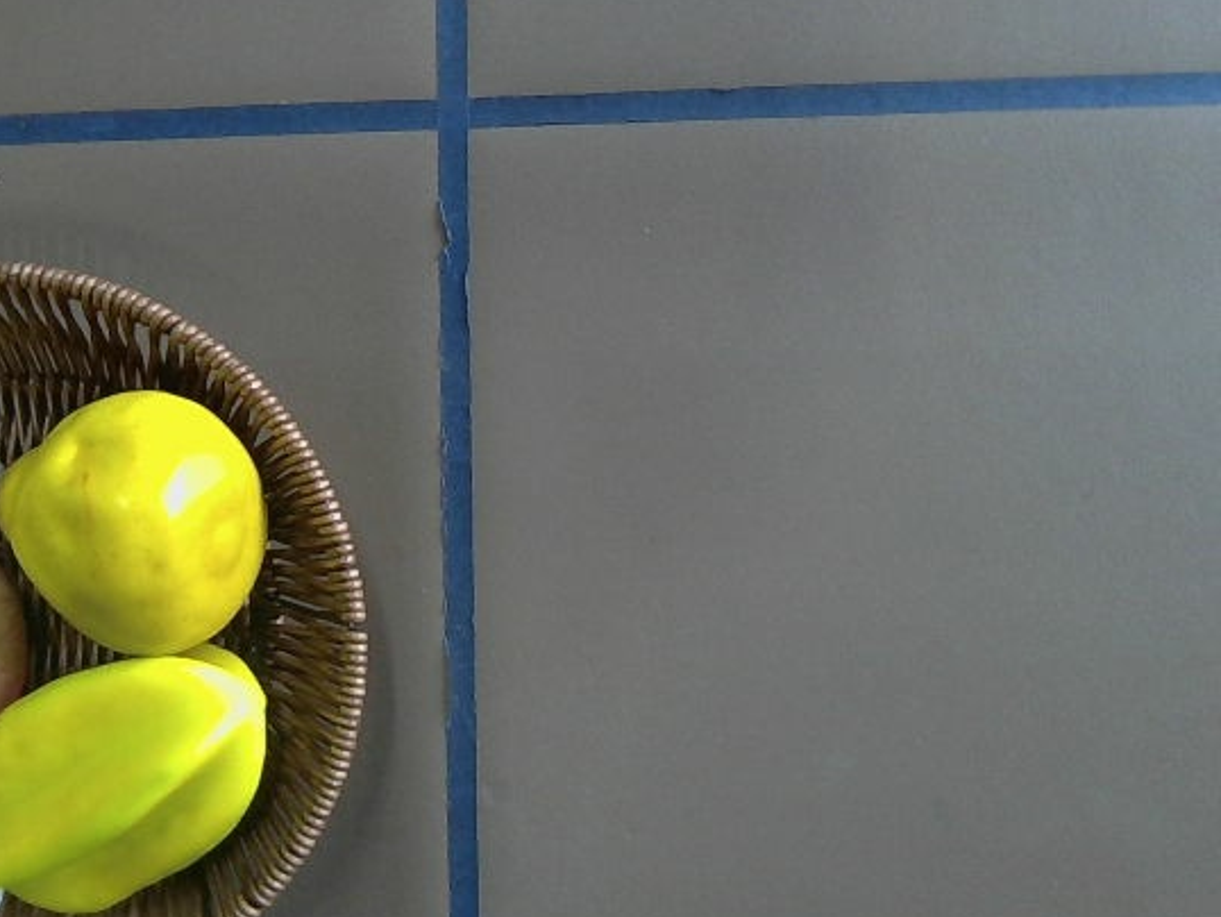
Q1. Distance of the pear from the lens?
A1. roughly 27.6 cm

Q2. To pick up the pear, how wide is it across?
A2. roughly 6.7 cm

